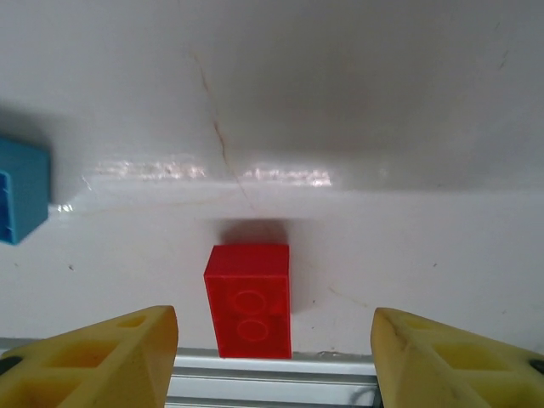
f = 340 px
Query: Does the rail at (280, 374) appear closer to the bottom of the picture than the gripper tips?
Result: Yes.
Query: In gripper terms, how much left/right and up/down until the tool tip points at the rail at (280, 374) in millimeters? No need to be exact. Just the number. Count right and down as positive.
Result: (4, 98)
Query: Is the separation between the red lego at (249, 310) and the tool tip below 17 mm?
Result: No.
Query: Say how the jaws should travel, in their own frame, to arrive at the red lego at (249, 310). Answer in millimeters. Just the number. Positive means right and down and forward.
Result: (-10, 25, 30)
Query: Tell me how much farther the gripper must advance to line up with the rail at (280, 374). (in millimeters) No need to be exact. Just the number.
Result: 55
